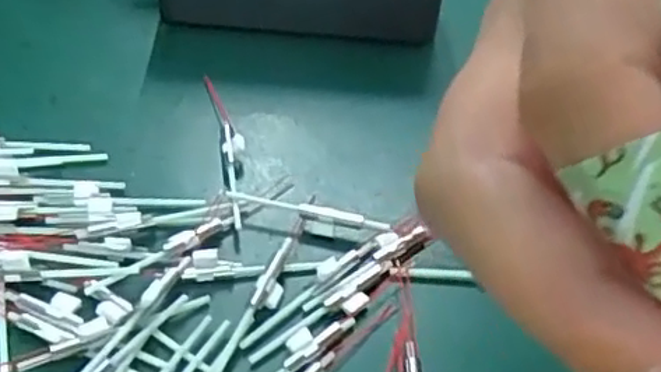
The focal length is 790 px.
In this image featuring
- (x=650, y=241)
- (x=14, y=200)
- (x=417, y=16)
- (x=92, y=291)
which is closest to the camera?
(x=650, y=241)

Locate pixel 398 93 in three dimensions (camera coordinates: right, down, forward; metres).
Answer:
(0.031, -0.042, 0.352)

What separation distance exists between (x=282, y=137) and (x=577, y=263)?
0.232m

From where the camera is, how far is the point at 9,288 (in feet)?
0.847

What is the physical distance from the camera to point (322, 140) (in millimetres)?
326

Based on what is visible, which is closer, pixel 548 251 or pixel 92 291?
pixel 548 251

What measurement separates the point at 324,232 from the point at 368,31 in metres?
0.120

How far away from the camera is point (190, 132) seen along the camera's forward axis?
0.324m

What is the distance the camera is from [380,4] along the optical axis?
35.3 cm

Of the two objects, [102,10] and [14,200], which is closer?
[14,200]

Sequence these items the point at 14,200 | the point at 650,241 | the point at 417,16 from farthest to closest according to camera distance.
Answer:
the point at 417,16 > the point at 14,200 > the point at 650,241

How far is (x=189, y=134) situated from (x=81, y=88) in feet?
0.178

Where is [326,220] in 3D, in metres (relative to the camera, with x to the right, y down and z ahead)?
(-0.001, 0.012, 0.284)

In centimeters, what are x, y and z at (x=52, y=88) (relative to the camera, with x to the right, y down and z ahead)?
(-11.7, -4.1, 33.4)

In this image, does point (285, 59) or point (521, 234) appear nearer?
point (521, 234)

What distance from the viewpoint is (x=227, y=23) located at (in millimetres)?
365

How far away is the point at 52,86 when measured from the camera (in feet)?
1.097

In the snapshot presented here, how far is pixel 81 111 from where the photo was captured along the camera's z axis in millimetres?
328

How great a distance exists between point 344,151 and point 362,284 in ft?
0.226

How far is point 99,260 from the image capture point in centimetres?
26.5

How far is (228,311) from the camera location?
26.3cm

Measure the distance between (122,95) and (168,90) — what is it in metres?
0.019

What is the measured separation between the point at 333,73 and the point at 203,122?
6.7 centimetres
